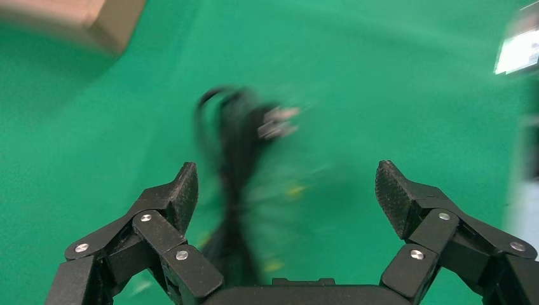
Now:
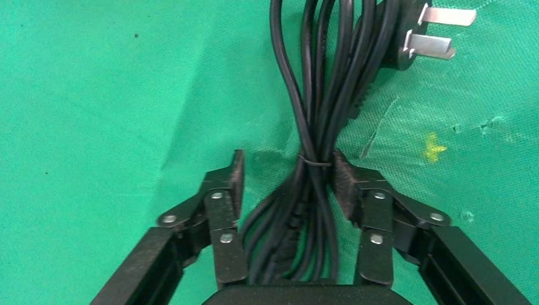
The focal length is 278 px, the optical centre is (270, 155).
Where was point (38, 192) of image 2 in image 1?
out of view
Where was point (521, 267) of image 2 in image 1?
[358, 255]
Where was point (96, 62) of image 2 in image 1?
[59, 149]
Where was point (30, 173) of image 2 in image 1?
out of view
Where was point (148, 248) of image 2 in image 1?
on the gripper
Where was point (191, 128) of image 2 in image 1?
[131, 189]
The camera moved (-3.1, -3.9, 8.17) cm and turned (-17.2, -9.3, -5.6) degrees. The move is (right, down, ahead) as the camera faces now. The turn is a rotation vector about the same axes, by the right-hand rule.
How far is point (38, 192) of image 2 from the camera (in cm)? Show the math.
In image 1: out of view, so can't triangulate
Estimated depth: about 21.8 cm
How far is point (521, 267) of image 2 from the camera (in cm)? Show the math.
In image 1: (358, 255)
Lens distortion: small
Without the rotation = (358, 255) rotated by (17.2, 9.3, 5.6) degrees = (397, 181)
Shift in x = 397 - 521 = -124 px
Pixels from centre = 397 - 270 = 127 px
Depth = (focal length * move right - pixels from centre * move ahead) / shift = (278 * (-3.1) - 127 * 8.17) / (-124) = (-861.8 - 1037.59) / (-124) = -1899.39 / (-124) = 15.3 cm
